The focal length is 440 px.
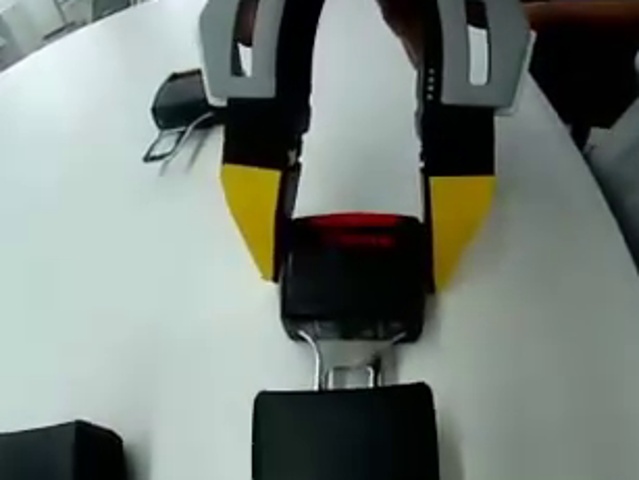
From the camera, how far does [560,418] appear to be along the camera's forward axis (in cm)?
12.0

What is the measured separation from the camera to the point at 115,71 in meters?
0.349

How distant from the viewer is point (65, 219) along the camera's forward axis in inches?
8.79

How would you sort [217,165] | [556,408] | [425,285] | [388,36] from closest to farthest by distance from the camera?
[556,408] → [425,285] → [217,165] → [388,36]

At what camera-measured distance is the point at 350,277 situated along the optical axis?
0.146m

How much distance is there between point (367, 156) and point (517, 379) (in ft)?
0.403

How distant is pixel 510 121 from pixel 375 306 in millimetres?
146

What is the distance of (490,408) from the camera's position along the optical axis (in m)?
0.126

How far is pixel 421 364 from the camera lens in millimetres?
139

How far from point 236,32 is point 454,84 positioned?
0.223 ft

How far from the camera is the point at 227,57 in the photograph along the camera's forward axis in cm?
13.2

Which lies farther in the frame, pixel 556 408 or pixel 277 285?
pixel 277 285

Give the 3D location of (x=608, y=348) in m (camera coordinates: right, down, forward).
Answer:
(0.105, 0.032, 0.133)

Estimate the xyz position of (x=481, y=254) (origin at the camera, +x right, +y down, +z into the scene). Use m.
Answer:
(0.062, 0.004, 0.165)

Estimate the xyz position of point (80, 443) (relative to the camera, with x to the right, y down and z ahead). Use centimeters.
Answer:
(-7.5, 5.6, 11.1)

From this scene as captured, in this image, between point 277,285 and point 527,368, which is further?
point 277,285

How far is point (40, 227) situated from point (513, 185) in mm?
250

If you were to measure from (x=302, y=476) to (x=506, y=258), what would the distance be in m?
0.116

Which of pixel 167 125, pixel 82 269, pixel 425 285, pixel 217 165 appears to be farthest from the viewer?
pixel 167 125

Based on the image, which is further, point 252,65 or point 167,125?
point 167,125

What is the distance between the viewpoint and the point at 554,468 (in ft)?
0.359

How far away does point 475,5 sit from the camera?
11.5 centimetres

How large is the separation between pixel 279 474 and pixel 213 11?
137 millimetres
